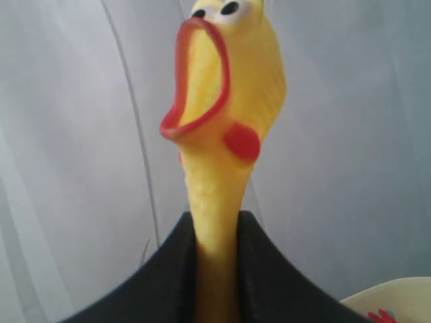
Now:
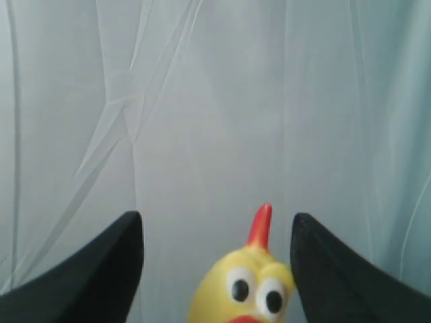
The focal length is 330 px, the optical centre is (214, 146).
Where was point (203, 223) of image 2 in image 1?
[322, 193]
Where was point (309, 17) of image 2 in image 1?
out of view
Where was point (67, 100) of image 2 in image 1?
[173, 97]
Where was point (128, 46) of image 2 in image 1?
hidden
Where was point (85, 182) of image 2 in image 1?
hidden
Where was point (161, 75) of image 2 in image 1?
hidden
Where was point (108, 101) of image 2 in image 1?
hidden
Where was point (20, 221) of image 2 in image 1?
[157, 210]
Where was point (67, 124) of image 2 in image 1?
hidden
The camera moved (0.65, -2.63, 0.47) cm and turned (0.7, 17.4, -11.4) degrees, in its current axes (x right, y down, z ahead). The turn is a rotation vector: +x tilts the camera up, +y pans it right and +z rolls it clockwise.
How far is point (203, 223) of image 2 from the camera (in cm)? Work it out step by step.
In image 1: (322, 193)
Lens distortion: small
Without the rotation = (322, 193) rotated by (-0.7, -17.4, 11.4) degrees = (208, 205)
Parallax in y = 205 − 223 = -18 px
Pixels from centre = 205 − 146 = 59 px
Depth = (focal length × move down − pixels from centre × move ahead) ÷ parallax = (330 × (-2.63) − 59 × 0.47) ÷ (-18) = (-867.9 − 27.73) ÷ (-18) = -895.63 ÷ (-18) = 49.8 cm
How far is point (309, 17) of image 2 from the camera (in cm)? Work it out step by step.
In image 1: out of view, so can't triangulate
Depth by eye ≈ 55.7 cm
